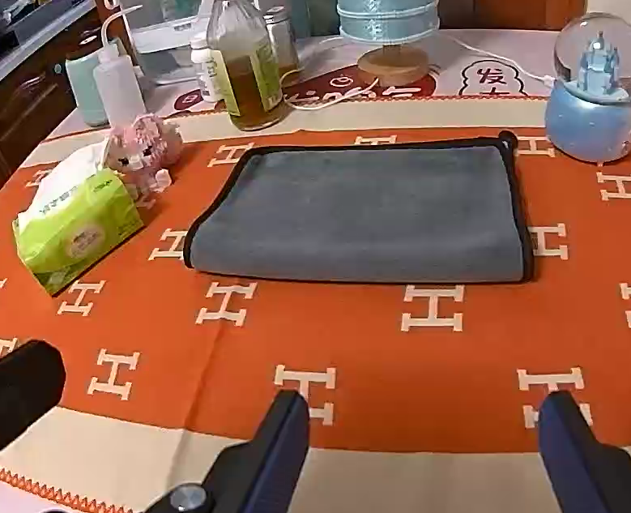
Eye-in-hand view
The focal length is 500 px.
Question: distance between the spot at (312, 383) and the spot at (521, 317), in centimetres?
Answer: 16.2 centimeters.

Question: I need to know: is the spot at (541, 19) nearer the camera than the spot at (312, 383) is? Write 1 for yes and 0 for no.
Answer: 0

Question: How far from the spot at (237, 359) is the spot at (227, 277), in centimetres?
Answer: 8.9 centimeters.

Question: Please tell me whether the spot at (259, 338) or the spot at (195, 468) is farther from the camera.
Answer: The spot at (259, 338).

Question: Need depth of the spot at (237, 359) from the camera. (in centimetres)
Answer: 37.5 centimeters.

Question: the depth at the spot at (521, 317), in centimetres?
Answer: 34.3 centimeters.

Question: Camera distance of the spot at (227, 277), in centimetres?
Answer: 43.8 centimeters.

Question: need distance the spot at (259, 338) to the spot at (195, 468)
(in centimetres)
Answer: 11.4 centimeters.

